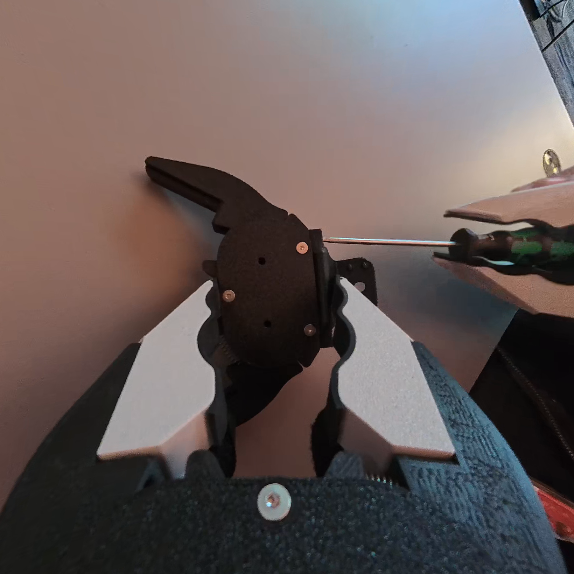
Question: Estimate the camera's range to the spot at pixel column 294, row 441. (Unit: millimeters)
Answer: 167 mm

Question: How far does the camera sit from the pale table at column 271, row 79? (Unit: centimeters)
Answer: 18.7 cm

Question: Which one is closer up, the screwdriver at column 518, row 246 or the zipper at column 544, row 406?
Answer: the screwdriver

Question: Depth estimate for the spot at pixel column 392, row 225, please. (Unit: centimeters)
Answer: 22.0 cm

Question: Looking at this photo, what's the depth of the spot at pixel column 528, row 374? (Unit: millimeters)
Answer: 262 mm

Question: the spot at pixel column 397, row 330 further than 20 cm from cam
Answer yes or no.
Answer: no

